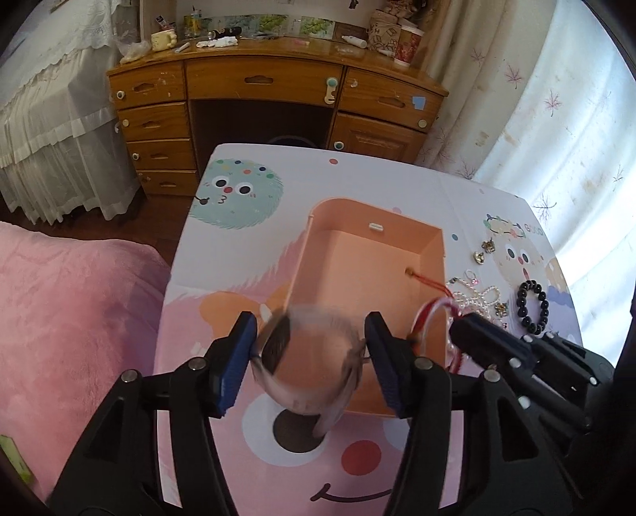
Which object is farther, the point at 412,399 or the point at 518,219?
the point at 518,219

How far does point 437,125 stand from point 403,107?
151 millimetres

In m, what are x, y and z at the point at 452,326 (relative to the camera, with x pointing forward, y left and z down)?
(0.133, -0.091, 0.049)

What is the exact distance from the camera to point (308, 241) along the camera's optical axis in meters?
0.205

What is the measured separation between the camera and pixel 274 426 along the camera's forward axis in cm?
15.4

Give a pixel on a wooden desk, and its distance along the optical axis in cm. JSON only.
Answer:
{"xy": [274, 83], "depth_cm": 62.4}

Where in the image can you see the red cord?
(435, 286)

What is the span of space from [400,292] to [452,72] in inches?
32.72

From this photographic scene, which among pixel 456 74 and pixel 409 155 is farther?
pixel 409 155

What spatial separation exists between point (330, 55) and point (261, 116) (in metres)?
0.371

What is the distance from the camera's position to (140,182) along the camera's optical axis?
0.932 m

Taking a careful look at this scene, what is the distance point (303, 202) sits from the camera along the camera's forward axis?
0.287 m

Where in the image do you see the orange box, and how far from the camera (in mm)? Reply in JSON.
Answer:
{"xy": [435, 254], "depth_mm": 224}

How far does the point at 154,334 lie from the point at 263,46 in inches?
33.25

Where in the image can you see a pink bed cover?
[72,310]

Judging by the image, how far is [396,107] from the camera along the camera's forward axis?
670 mm

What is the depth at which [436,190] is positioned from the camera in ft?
1.144

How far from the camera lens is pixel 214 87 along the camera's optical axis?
0.616 metres

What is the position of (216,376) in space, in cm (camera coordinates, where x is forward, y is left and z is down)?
(7.3, 3.4, 4.5)

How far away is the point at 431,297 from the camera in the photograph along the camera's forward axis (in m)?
0.208

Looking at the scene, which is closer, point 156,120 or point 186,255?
point 186,255
